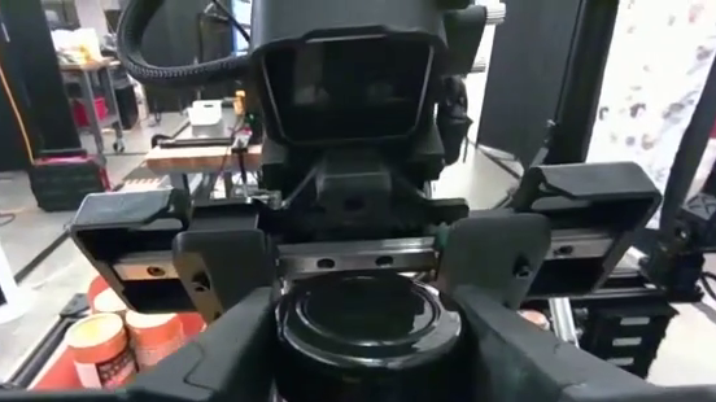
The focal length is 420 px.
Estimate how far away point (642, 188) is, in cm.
12.0
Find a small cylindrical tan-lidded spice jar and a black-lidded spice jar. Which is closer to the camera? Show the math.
Small cylindrical tan-lidded spice jar: pixel (96, 335), depth ~ 46.0 cm
Black-lidded spice jar: pixel (370, 357), depth ~ 8.1 cm
Comparison: 8.1 < 46.0
Closer: black-lidded spice jar
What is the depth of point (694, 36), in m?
2.073
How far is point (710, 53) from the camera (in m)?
2.009
